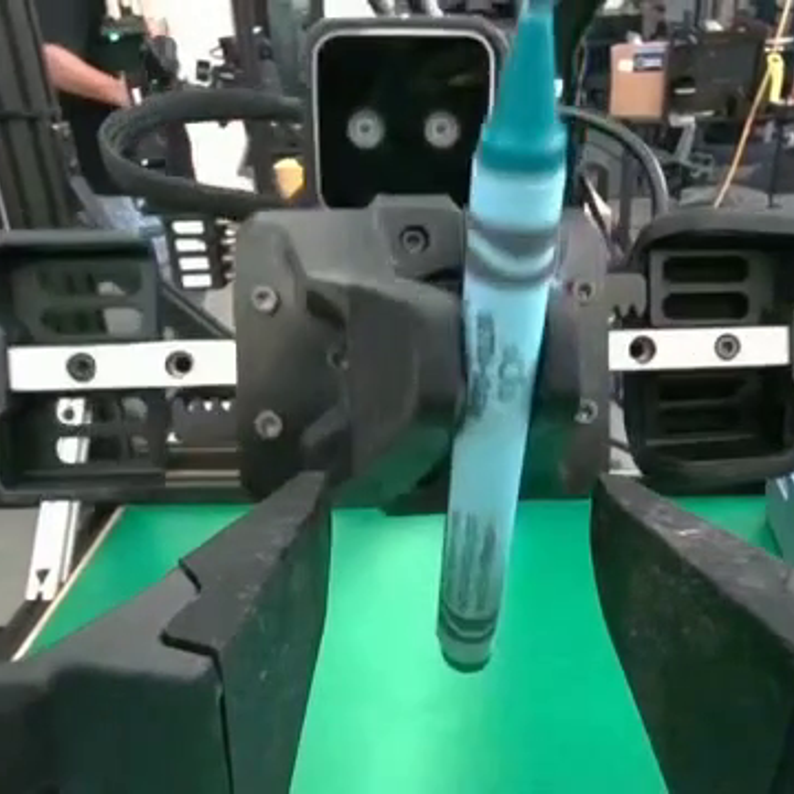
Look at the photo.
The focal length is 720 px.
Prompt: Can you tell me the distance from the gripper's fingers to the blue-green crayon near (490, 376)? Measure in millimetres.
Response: 34 millimetres.

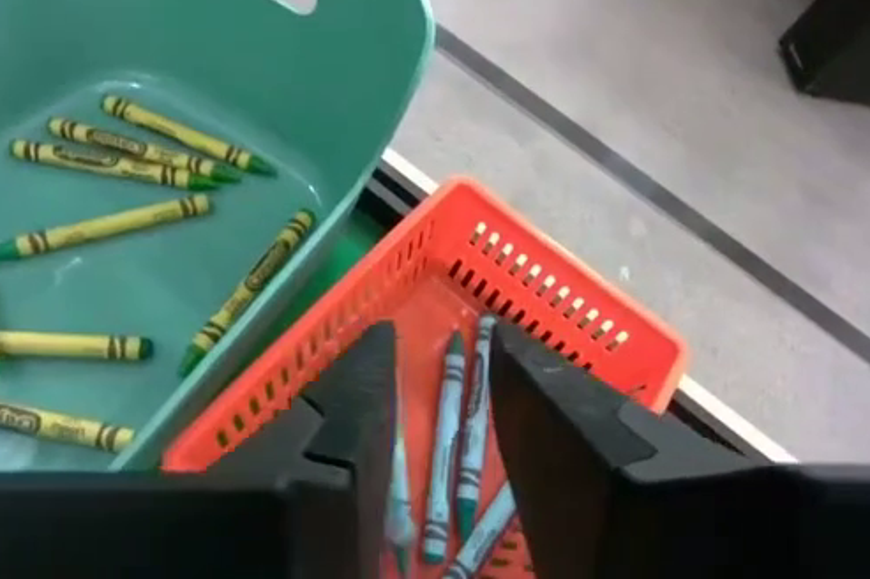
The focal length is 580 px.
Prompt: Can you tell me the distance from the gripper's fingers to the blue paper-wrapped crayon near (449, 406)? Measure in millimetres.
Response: 131 millimetres.

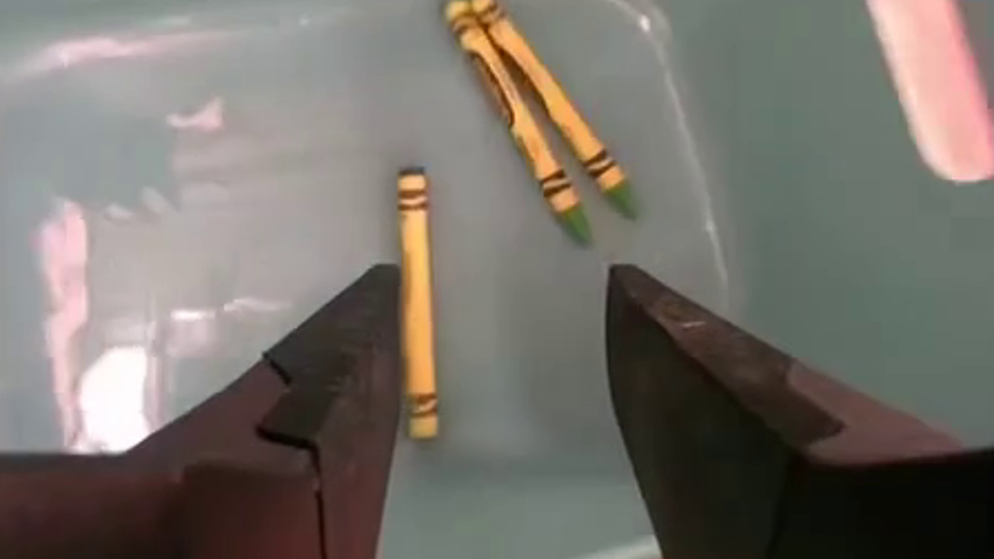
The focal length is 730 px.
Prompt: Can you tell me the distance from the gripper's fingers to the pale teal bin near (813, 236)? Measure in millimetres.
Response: 142 millimetres.

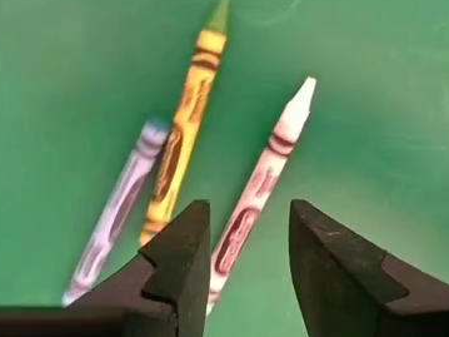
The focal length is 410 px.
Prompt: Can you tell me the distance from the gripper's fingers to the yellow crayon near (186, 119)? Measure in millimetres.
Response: 44 millimetres.

